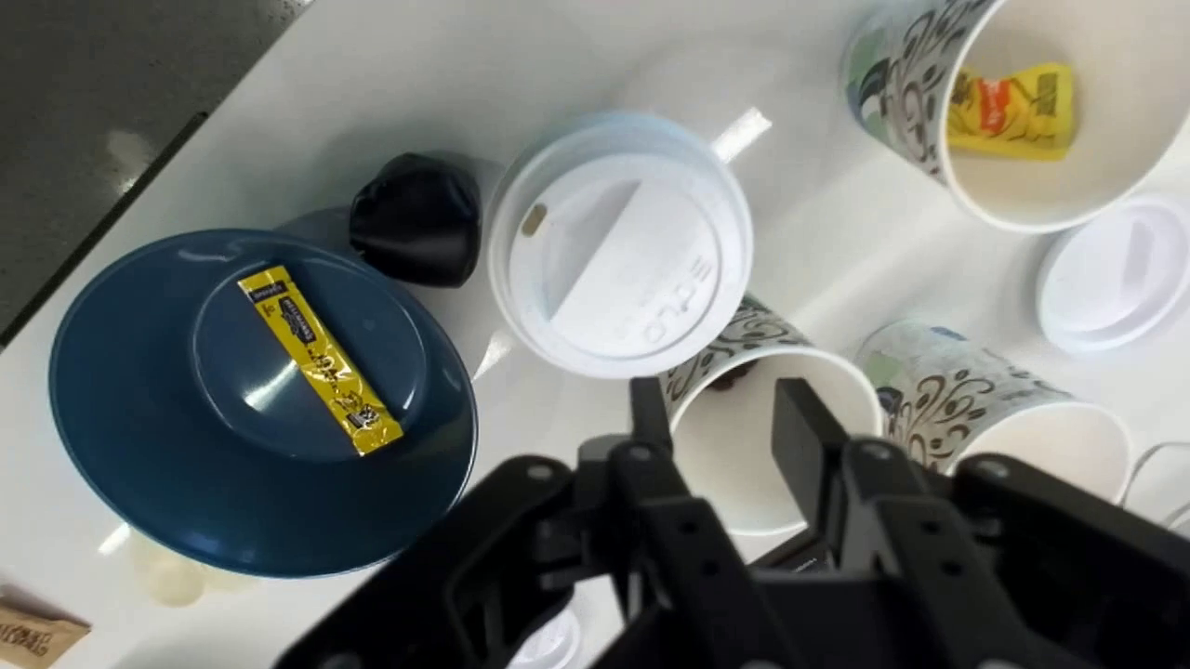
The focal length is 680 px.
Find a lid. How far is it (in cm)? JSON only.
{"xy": [636, 269], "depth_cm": 21.7}
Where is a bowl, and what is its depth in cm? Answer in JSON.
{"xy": [129, 391], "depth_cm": 30.8}
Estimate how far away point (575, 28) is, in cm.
29.5
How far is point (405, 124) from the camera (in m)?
0.30
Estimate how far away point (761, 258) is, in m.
0.35
